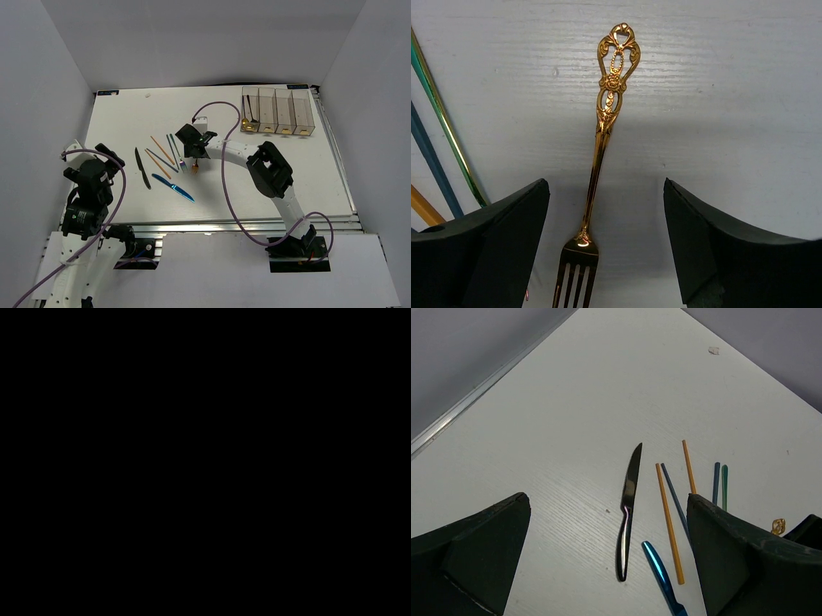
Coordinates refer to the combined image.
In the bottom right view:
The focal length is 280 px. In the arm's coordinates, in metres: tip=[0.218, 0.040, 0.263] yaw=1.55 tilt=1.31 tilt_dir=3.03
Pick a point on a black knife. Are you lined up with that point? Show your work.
Black knife: pixel (628, 509)
Going straight down, the gripper lands at: (548, 552)
Gap right in the picture ≈ 0.109 m
Gap up in the picture ≈ 0.067 m
Picture right, in the arm's axes = (cos(yaw), sin(yaw)) = (cos(1.55), sin(1.55)) = (0.021, 1.000)
Picture up, in the arm's axes = (-sin(yaw), cos(yaw)) = (-1.000, 0.021)
Move = gap right × picture right + gap up × picture up = 0.109 × (0.021, 1.000) + 0.067 × (-1.000, 0.021) = (-0.065, 0.110) m
Goal = tip + move = (0.218, 0.040) + (-0.065, 0.110) = (0.153, 0.150) m
Distance to move = √((-0.065)² + 0.110²) = 0.128 m
Lined up (within 0.02 m)? 0.128 ≥ 0.02, so no
